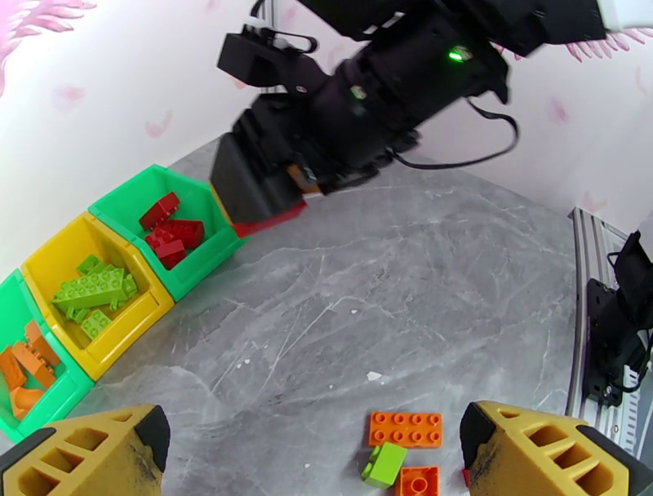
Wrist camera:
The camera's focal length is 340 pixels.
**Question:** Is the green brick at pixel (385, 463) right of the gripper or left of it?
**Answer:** Right, that's it.

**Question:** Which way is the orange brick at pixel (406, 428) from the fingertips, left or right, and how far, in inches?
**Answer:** It's 3in right.

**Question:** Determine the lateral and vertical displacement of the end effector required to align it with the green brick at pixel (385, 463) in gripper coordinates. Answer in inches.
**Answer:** Shift 2in right and 6in down.

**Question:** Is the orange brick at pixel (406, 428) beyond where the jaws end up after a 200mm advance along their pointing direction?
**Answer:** No.

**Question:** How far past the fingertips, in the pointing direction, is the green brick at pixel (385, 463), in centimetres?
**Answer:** 6cm along the approach axis.

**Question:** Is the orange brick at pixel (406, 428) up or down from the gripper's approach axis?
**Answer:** Move the gripper down.

